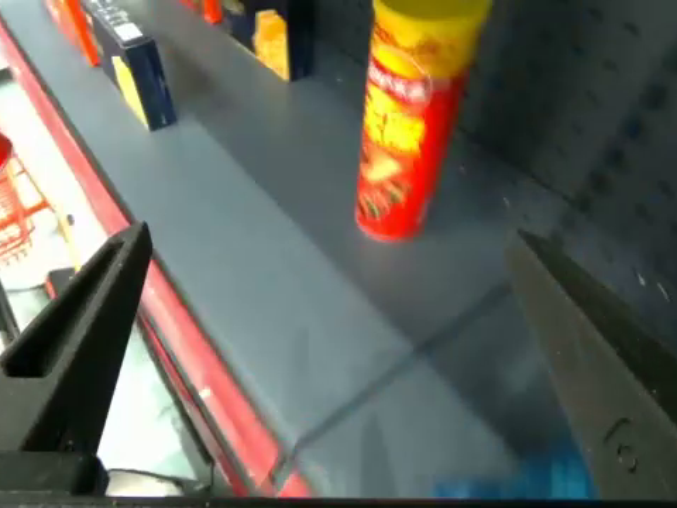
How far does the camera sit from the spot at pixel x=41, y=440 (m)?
0.067 m from the camera.

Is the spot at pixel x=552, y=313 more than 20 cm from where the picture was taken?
nope

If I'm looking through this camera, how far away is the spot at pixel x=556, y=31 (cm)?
About 32.8 cm from the camera.

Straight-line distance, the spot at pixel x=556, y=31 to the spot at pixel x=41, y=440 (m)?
About 0.372 m apart.

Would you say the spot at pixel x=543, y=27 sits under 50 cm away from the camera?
yep

